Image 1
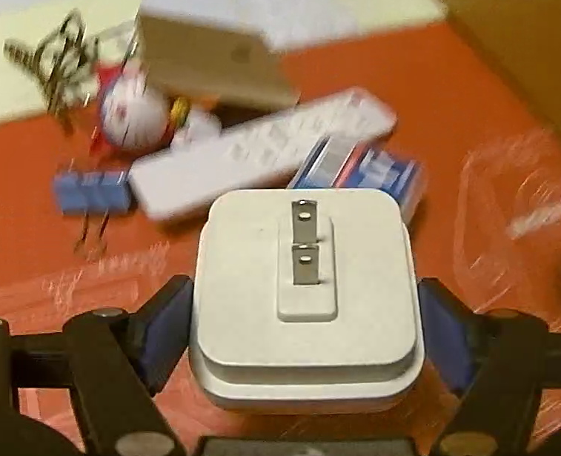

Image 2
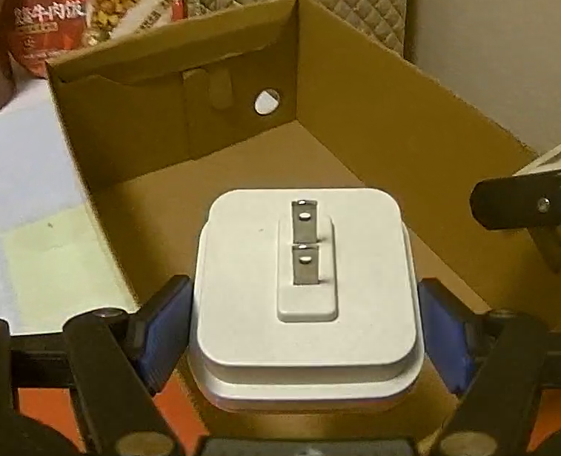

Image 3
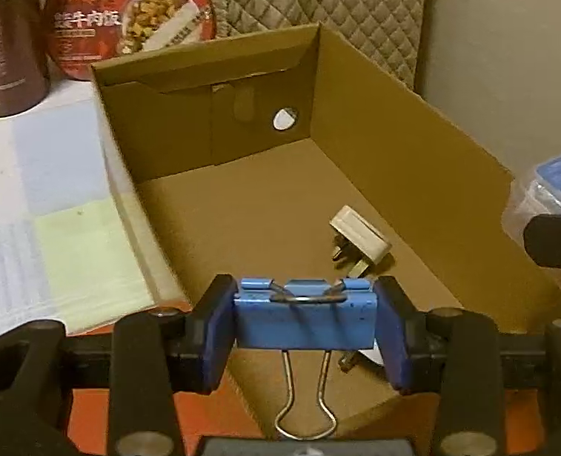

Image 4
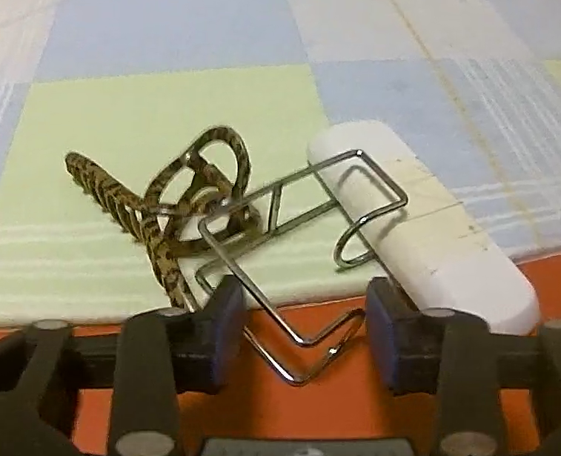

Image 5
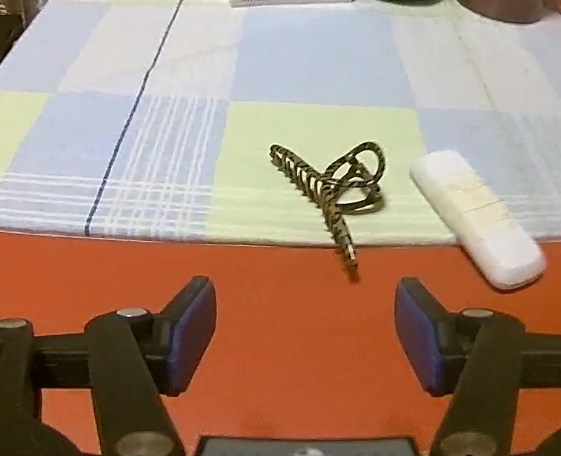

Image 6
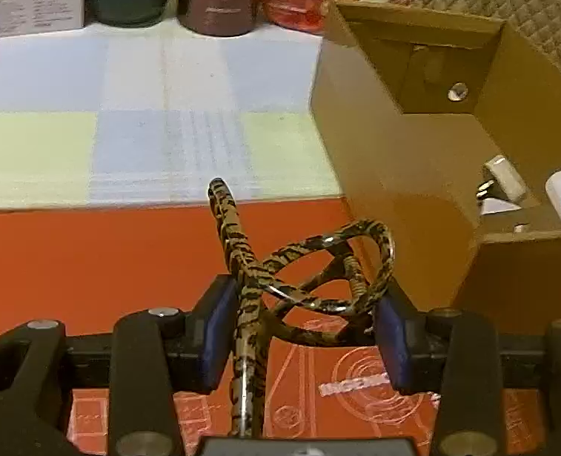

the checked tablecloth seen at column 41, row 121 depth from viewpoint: 0.503 metres
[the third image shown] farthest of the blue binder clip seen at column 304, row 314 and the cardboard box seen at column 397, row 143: the cardboard box
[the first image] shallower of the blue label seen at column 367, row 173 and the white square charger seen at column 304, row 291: the white square charger
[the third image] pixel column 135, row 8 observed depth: 0.586 metres
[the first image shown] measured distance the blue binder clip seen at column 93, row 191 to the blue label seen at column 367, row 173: 0.137 metres
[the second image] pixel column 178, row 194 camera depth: 0.444 metres
